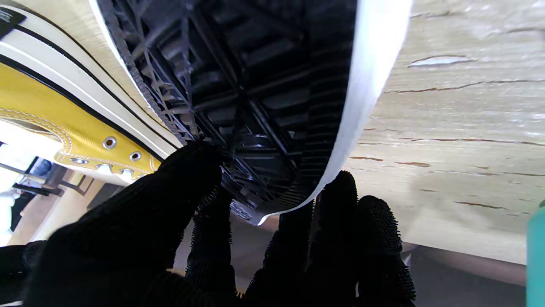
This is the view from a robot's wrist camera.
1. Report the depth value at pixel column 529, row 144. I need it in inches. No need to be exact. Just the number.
4
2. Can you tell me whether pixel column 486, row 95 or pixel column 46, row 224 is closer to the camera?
pixel column 486, row 95
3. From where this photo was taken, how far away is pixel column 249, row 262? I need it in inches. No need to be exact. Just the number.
20
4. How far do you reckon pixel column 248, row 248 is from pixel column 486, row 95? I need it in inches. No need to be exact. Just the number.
19
